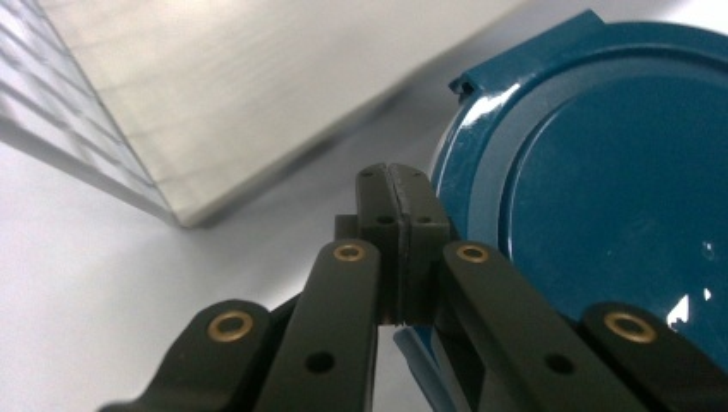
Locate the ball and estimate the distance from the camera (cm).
No ball in this image.
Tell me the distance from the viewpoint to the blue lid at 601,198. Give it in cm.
12.1 cm.
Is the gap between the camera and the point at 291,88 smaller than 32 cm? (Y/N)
Y.
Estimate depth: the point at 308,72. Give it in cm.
16.4 cm.
